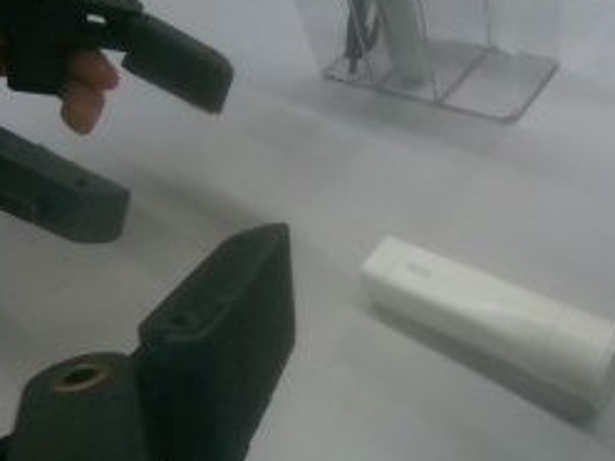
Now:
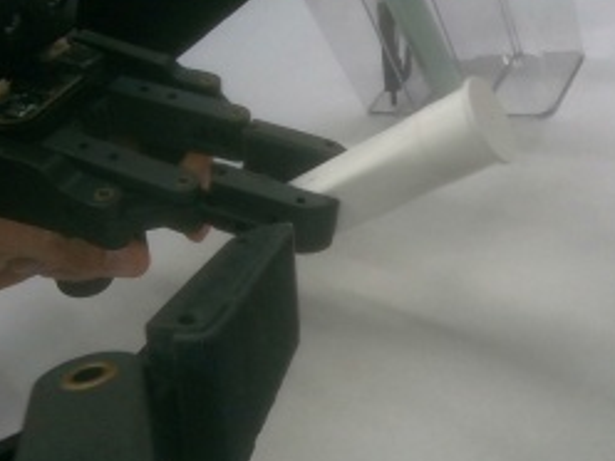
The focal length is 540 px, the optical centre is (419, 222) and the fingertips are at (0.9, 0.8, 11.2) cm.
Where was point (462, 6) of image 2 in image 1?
out of view
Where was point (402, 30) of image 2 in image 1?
out of view
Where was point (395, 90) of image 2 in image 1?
[356, 58]
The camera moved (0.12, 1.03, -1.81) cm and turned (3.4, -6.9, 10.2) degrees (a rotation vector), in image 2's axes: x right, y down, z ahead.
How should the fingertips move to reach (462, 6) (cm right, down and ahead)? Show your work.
In image 1: out of view, so can't triangulate
Estimated depth: about 24.6 cm
Right of the camera = (x - centre x) * depth / focal length = (462 - 419) * 24.6 / 540 = 2.0 cm
Down from the camera = (y - centre y) * depth / focal length = (6 - 222) * 24.6 / 540 = -9.8 cm
Offset = (right, down, depth) - fingertips = (2.0, -9.8, 24.6) - (0.9, 0.8, 11.2) = (1.1, -10.6, 13.4) cm
Is that point where the fingertips would close? no
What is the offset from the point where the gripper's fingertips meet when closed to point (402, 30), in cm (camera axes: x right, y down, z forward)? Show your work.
In image 1: out of view, so can't triangulate
Estimated depth: about 27.4 cm
Right of the camera = (x - centre x) * depth / focal length = (402 - 419) * 27.4 / 540 = -0.9 cm
Down from the camera = (y - centre y) * depth / focal length = (30 - 222) * 27.4 / 540 = -9.7 cm
Offset = (right, down, depth) - fingertips = (-0.9, -9.7, 27.4) - (0.9, 0.8, 11.2) = (-1.8, -10.5, 16.2) cm
Is that point where the fingertips would close? no
